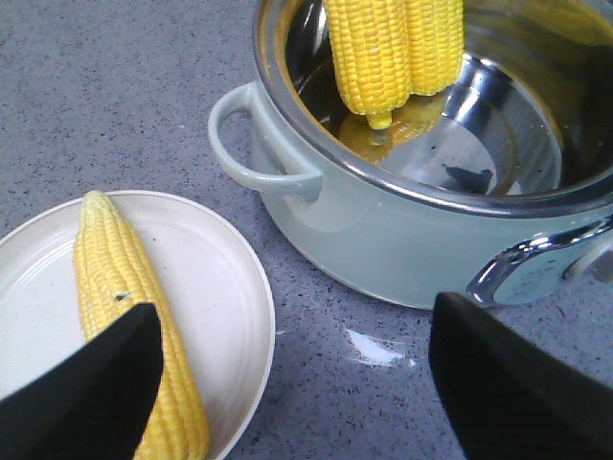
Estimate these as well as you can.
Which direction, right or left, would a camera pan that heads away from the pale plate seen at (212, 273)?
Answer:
Right
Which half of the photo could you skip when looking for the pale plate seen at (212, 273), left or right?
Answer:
Right
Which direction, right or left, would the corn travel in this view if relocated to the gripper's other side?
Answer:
Left
